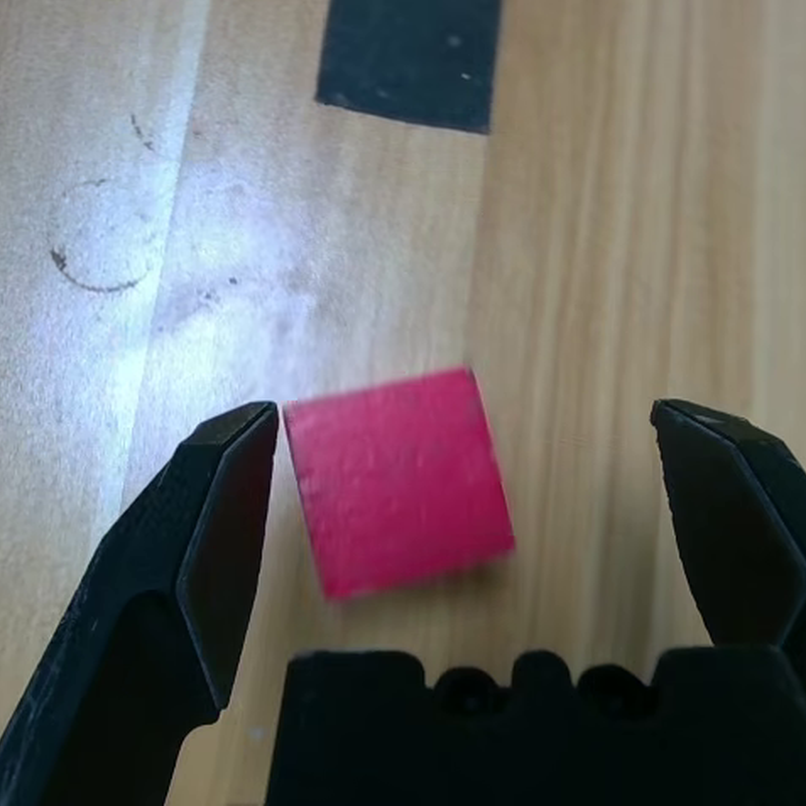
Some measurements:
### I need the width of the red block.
~3.8 centimetres

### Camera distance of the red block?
~12.3 centimetres

